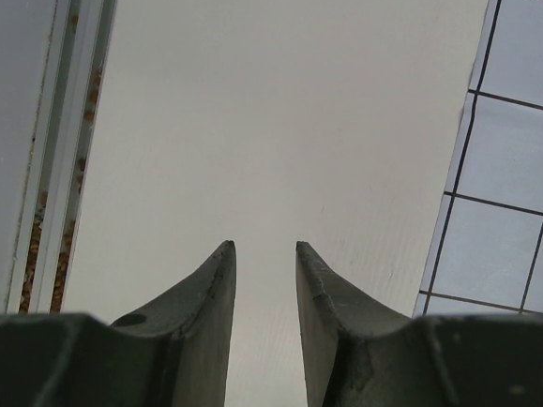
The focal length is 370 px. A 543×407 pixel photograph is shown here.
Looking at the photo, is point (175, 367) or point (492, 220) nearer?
point (175, 367)

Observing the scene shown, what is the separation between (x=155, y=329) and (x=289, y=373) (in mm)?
261

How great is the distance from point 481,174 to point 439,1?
13.8 cm

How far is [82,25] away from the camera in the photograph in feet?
0.972

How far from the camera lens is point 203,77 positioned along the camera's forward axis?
0.893ft

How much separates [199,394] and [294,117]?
0.234 m

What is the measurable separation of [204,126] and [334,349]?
238 mm

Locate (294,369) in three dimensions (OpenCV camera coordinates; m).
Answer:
(0.019, 0.135, 0.296)

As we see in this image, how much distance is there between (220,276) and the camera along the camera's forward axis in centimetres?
10.5

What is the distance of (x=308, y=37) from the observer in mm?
274

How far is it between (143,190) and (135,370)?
9.67 inches

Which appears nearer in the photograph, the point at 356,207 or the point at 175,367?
the point at 175,367

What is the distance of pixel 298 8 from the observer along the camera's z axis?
27.2 centimetres

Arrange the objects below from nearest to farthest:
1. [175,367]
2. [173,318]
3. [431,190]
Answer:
[175,367], [173,318], [431,190]

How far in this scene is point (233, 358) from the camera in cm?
29.2

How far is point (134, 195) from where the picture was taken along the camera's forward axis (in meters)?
0.276

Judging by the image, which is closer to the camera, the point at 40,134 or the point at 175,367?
the point at 175,367

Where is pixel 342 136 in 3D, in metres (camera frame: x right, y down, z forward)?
(0.055, -0.052, 0.282)

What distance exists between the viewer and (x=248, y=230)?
28.4 cm

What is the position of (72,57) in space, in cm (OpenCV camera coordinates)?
(-16.6, -12.2, 30.1)

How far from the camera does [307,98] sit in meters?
0.278

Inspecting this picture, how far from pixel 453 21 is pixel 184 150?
23.0 centimetres

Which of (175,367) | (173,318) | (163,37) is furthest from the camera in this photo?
(163,37)
